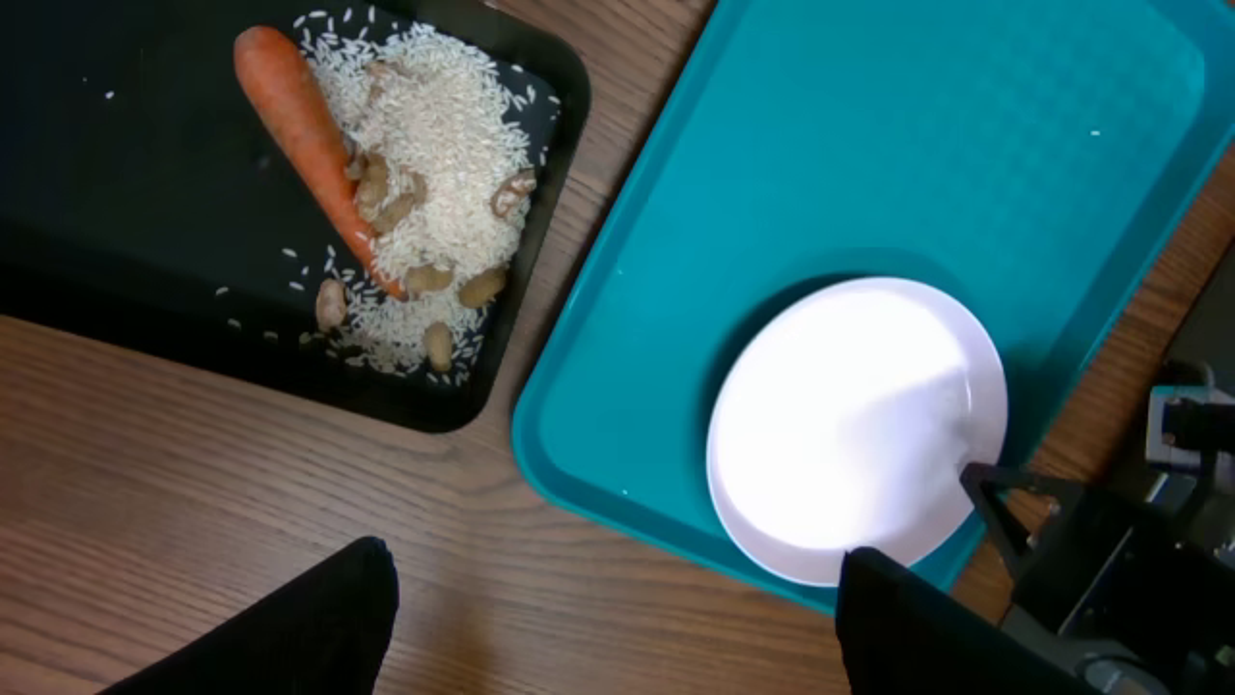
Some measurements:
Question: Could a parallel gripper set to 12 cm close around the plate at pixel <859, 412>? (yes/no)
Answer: No

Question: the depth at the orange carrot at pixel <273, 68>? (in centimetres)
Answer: 26.0

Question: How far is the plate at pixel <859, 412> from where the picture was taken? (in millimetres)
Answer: 368

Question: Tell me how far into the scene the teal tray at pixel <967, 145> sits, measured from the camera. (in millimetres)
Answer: 348

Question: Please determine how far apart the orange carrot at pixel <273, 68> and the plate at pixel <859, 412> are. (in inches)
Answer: 13.5

